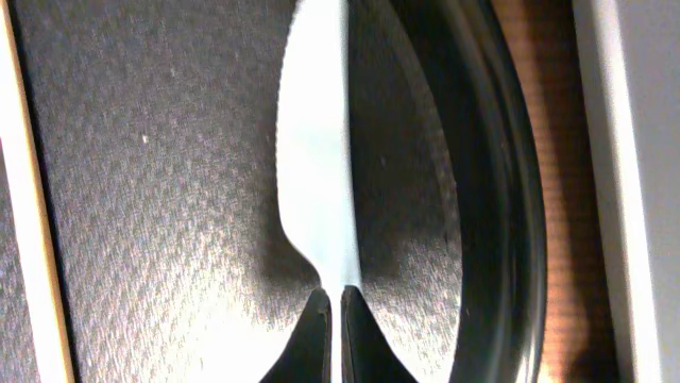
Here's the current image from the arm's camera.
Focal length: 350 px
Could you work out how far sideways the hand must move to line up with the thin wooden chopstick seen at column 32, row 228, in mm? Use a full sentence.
The left-right offset of the thin wooden chopstick seen at column 32, row 228 with respect to the end effector is 97 millimetres left.
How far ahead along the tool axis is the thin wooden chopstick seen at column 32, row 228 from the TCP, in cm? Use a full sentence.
Projected onto the approach axis, the distance from the fingertips to the thin wooden chopstick seen at column 32, row 228 comes to 2.1 centimetres.
